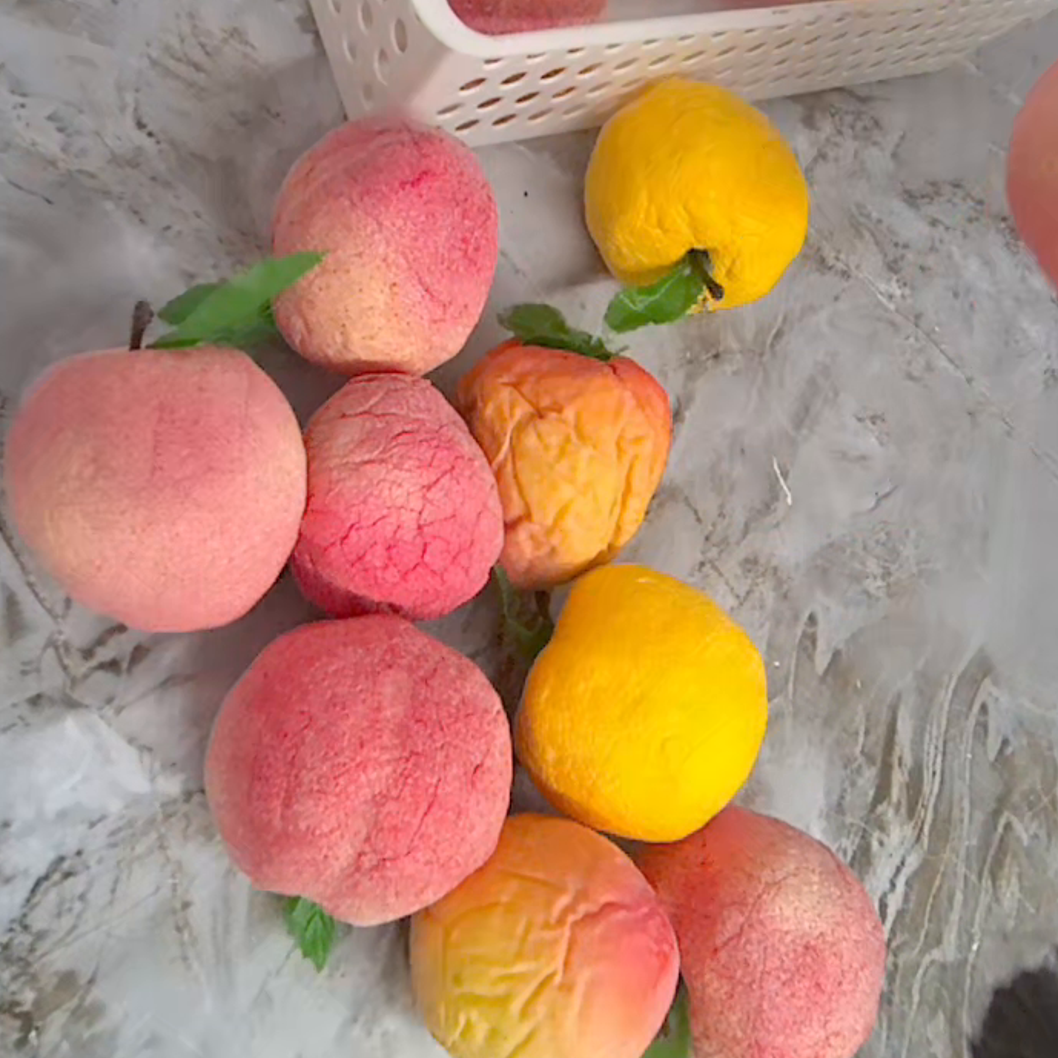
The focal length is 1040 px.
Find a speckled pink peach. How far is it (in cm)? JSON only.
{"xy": [390, 203], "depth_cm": 26.3}
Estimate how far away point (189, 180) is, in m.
0.31
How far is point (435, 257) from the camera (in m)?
0.27
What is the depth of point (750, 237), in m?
0.33
